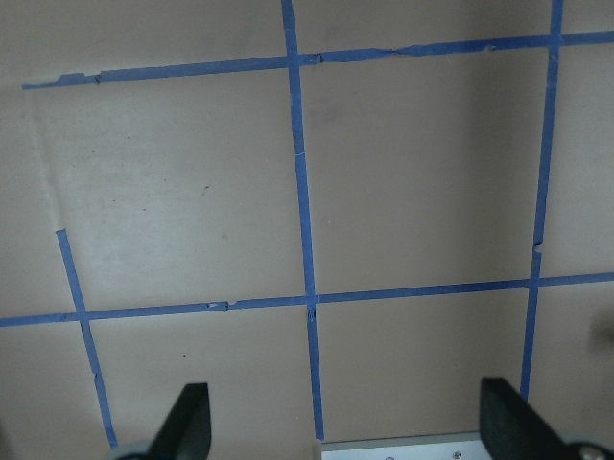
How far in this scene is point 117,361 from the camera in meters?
0.492

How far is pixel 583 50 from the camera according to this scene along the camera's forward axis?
1.318 feet

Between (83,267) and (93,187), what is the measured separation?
0.288 ft

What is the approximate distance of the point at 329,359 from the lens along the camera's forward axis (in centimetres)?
49.6

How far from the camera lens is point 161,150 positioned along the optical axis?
1.387ft

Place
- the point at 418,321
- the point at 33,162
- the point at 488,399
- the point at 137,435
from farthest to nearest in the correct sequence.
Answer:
the point at 137,435 > the point at 418,321 > the point at 33,162 > the point at 488,399

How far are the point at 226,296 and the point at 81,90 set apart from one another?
0.794ft

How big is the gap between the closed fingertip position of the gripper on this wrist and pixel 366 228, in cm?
30.0

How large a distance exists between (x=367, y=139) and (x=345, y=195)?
0.058m

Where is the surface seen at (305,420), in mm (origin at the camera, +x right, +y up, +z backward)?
(-8, -227, -521)

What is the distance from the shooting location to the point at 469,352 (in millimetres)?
496

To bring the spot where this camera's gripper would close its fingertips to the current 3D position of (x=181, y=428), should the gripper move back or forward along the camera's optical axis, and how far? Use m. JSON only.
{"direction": "back", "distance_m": 0.044}

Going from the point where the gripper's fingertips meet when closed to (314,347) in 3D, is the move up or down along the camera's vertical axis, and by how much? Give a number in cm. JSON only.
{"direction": "down", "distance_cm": 7.3}

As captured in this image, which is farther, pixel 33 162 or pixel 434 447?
pixel 434 447

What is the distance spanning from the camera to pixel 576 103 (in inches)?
16.38

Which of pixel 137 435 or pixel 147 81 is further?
pixel 137 435

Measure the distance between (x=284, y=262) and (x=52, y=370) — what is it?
29.2cm

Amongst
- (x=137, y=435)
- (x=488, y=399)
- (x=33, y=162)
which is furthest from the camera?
(x=137, y=435)

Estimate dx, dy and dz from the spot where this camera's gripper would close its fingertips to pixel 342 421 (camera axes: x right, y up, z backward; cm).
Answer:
(2.4, -16.9, -36.3)

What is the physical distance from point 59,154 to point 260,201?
196 millimetres

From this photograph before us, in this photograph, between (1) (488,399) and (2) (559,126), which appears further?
(2) (559,126)

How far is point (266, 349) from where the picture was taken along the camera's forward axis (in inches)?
19.34

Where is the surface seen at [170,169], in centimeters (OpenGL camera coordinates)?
(-13.8, 5.6, -42.9)

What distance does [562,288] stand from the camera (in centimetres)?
47.4

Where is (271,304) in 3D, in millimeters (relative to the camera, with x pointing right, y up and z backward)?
(-43, -83, -474)

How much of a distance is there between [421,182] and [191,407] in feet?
1.162

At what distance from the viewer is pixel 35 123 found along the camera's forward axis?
1.354 ft
